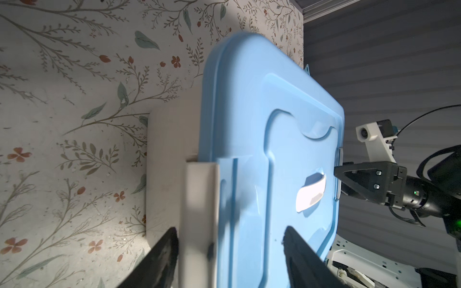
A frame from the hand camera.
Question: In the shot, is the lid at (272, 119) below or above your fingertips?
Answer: above

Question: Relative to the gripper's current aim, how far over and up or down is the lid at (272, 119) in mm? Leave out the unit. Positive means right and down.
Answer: [32, -50]

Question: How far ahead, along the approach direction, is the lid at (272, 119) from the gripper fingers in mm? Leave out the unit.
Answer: 51

